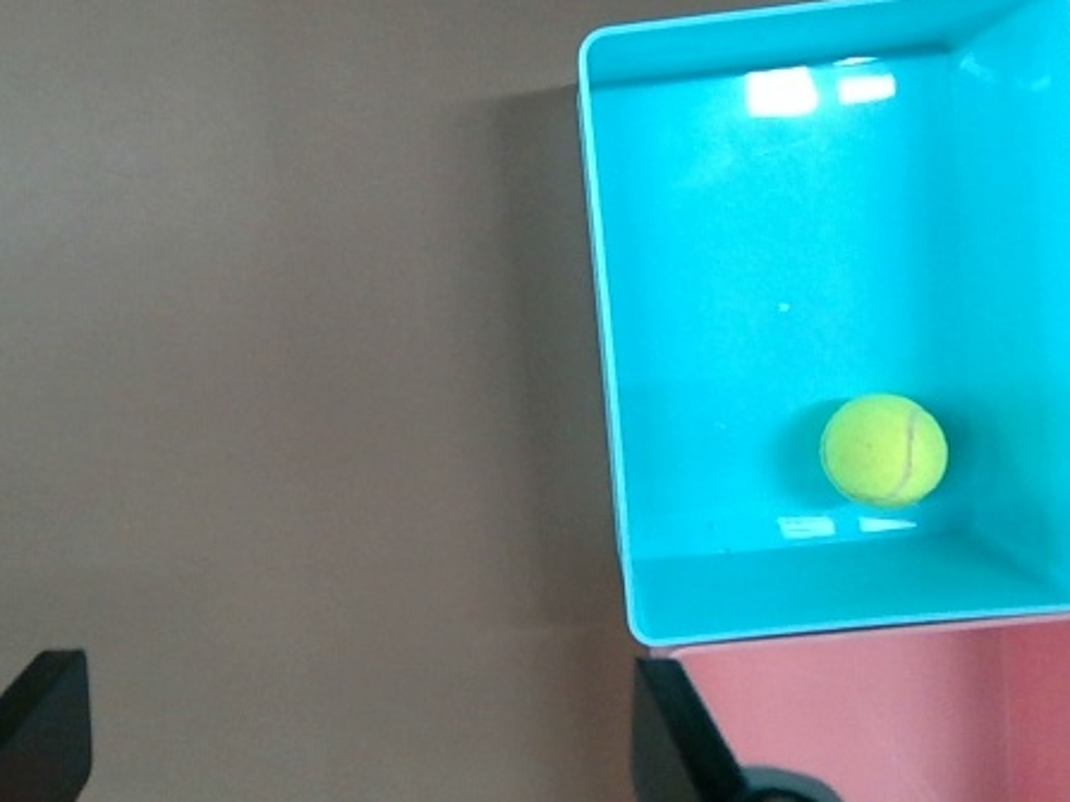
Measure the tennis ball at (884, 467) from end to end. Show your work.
Actual span ≈ 6.4 cm
Edge pixels: (884, 396), (884, 506)
Apparent span = 506 - 396 = 110 px
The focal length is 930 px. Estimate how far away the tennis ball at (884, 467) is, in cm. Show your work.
Distance = focal length * actual span / apparent span = 930 * 6.4 / 110 = 54.1 cm
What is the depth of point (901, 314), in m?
0.571
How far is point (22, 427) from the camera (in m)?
0.601
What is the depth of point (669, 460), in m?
0.587
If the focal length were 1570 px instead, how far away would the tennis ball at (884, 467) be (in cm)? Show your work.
Distance = focal length * actual span / apparent span = 1570 * 6.4 / 110 = 91.3 cm
